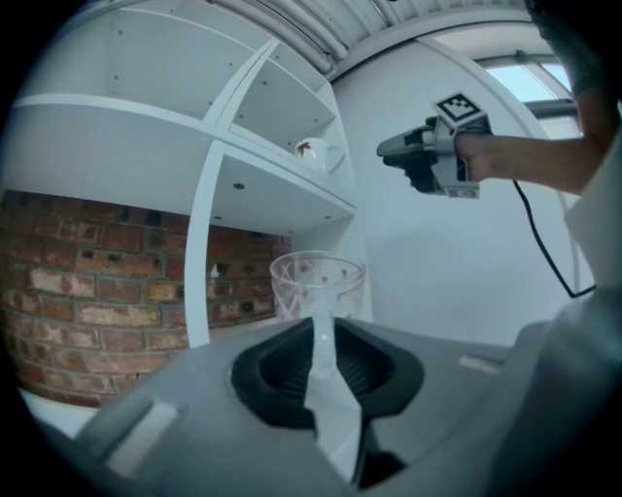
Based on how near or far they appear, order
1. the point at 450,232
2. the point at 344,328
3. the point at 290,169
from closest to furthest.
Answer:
the point at 344,328, the point at 290,169, the point at 450,232

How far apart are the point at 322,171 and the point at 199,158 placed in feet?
0.638

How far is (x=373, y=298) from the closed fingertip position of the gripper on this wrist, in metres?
0.561

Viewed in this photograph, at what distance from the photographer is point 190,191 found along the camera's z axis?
18.6 cm

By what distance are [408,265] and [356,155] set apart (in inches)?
24.20

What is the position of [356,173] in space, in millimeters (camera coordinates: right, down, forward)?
(196, -376, 703)

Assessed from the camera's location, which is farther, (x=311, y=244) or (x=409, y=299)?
(x=409, y=299)

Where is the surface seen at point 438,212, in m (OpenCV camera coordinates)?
(0.450, -0.126, 0.453)

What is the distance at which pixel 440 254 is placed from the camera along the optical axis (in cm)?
44.0

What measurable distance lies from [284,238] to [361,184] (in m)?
0.454

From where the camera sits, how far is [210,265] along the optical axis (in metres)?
0.355

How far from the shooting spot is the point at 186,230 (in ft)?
1.013

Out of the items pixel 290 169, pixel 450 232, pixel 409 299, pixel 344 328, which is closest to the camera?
pixel 344 328

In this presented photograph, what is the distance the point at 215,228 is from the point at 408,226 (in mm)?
675

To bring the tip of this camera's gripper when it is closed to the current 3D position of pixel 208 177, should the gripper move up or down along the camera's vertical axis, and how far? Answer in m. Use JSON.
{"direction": "up", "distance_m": 0.117}

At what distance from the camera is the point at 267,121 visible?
1.189ft

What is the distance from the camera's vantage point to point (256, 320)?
0.422 meters

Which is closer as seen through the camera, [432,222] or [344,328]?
[344,328]

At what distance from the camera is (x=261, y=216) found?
285 mm

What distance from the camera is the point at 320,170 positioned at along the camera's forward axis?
0.825 feet

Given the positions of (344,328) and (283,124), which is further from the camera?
(283,124)

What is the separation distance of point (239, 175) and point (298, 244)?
27.6 cm

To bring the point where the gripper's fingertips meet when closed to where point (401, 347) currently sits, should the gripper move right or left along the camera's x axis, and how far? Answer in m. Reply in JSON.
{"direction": "right", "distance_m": 0.033}

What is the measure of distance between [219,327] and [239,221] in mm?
304

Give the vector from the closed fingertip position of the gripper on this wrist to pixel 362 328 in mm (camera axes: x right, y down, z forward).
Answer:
(20, -1, -26)

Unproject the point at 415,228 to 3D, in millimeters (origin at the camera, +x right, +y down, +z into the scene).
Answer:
(376, -67, 508)

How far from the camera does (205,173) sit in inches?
4.24
